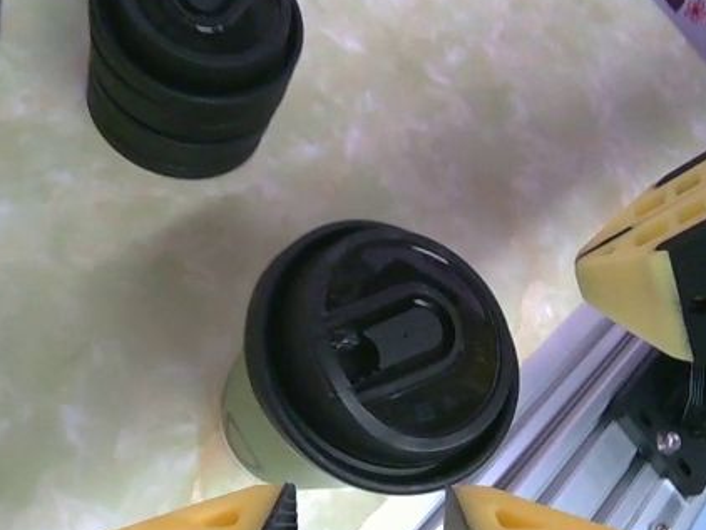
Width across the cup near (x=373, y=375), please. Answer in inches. Best guess: 3.3 inches.
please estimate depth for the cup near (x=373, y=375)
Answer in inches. About 7.3 inches.
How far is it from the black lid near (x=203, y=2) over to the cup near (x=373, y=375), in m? They're about 0.171 meters apart.
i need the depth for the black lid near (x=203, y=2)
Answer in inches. 10.3 inches from the camera.
